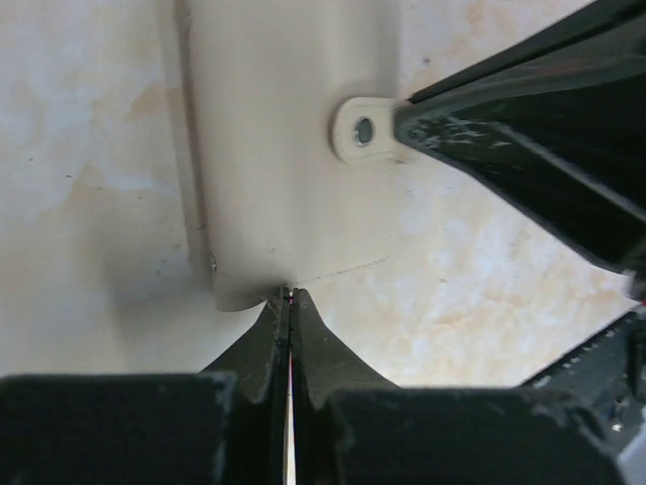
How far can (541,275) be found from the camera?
27.4 cm

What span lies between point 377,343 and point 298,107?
10.9 cm

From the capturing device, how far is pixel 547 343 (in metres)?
0.29

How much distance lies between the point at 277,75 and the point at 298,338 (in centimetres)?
8.4

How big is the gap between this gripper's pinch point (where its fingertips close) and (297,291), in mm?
10

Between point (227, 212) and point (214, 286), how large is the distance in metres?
0.03

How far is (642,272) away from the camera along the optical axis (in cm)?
12.0

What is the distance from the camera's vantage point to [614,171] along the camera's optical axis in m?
0.12

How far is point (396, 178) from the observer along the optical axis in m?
0.19

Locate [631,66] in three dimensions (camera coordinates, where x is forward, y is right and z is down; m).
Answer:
(0.091, 0.062, -0.035)

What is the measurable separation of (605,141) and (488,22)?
12.5 centimetres

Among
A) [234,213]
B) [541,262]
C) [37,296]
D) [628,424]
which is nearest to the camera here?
[37,296]

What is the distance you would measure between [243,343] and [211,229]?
54 mm

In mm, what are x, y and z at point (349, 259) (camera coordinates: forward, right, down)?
(164, 9, 6)

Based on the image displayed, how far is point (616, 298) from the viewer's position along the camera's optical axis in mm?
345

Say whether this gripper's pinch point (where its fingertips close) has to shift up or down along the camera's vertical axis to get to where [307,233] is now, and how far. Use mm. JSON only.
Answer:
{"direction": "up", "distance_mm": 22}

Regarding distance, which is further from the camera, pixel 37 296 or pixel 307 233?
pixel 307 233

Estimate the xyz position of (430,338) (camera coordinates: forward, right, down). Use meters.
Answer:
(0.219, 0.052, 0.048)

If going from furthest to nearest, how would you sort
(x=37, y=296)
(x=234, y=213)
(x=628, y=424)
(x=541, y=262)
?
(x=628, y=424)
(x=541, y=262)
(x=234, y=213)
(x=37, y=296)

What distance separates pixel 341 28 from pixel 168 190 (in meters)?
0.08

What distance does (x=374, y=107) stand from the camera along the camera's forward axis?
15.3 centimetres

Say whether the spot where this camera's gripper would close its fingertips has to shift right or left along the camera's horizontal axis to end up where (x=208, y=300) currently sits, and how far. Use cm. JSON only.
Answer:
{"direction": "left", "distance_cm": 2.8}

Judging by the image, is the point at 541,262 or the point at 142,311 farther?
the point at 541,262

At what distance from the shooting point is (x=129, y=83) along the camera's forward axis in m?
0.12

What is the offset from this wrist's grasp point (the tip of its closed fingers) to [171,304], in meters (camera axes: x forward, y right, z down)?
(-0.012, -0.038, 0.001)

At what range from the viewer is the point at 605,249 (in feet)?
0.42
